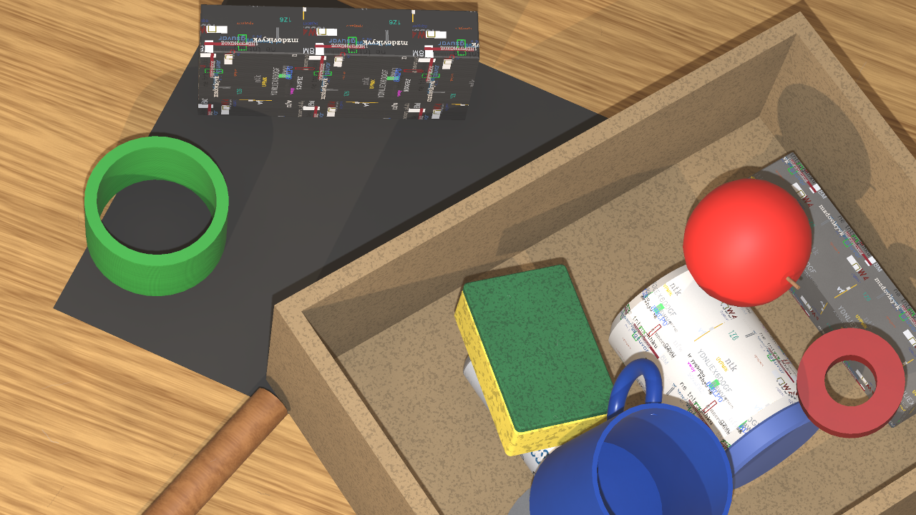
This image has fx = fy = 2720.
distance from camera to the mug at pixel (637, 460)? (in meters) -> The camera is separated from the mug at pixel (637, 460) by 1.66m.
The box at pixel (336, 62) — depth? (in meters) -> The box at pixel (336, 62) lies at roughly 1.75m from the camera.
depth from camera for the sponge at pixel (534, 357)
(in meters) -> From the viewpoint of this photo, the sponge at pixel (534, 357) is 1.66m away.
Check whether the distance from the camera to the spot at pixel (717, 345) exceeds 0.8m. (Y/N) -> Y
